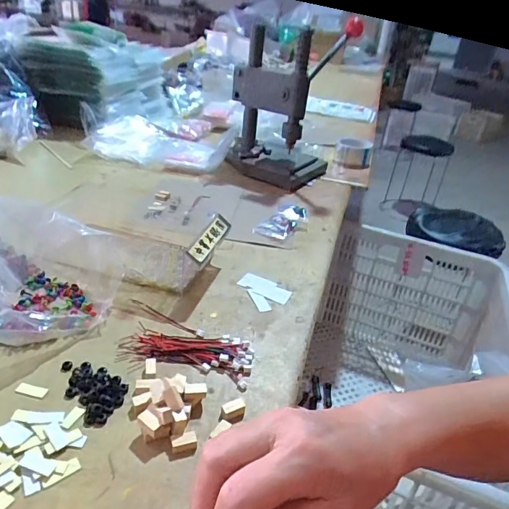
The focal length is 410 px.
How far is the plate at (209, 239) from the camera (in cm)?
54.7
